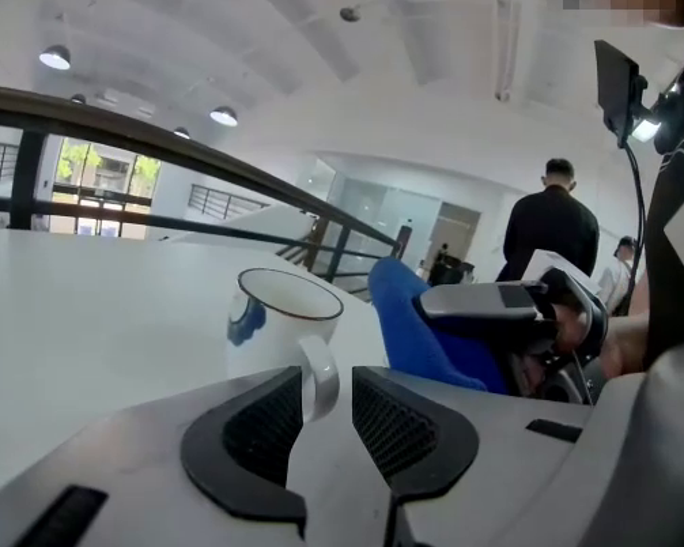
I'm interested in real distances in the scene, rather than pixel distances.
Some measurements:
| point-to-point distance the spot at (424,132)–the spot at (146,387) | 3.62m |
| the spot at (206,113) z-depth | 4.20m |
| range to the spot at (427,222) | 4.48m |
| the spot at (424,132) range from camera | 2.63m |
